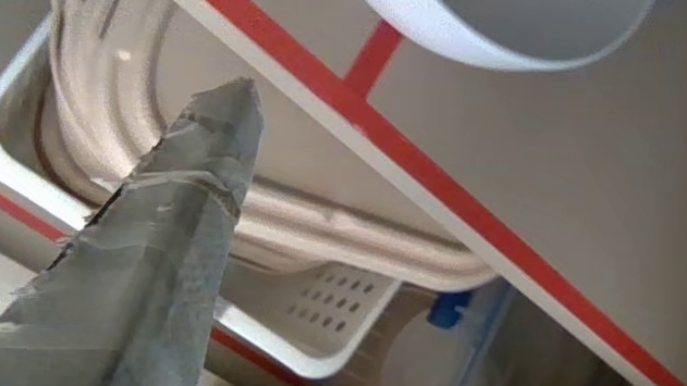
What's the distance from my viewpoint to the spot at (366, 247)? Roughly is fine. 0.34 metres
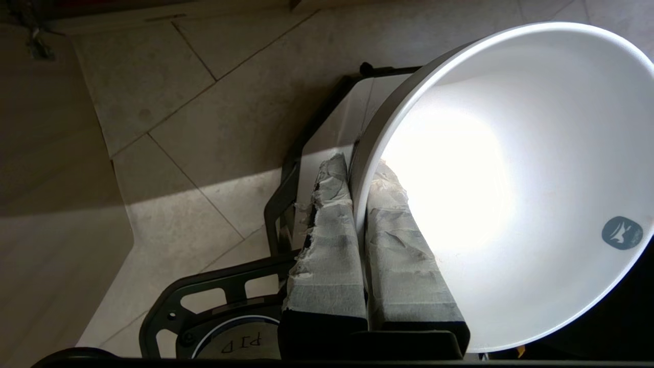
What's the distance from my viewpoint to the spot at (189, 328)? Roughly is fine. 0.27 metres
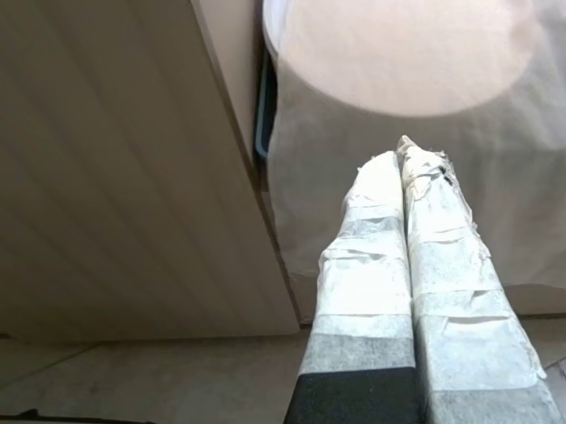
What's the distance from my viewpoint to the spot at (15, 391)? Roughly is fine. 0.85 metres
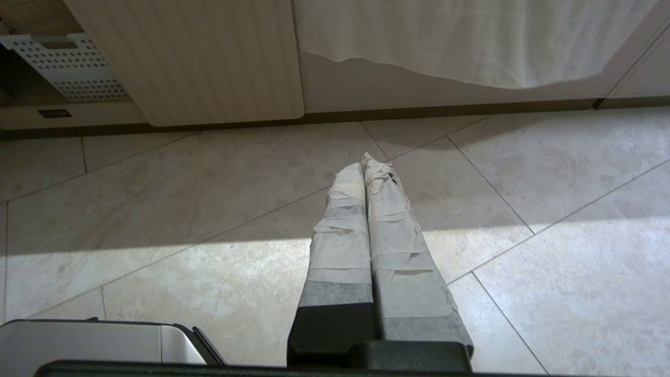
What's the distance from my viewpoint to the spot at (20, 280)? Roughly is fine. 0.73 metres
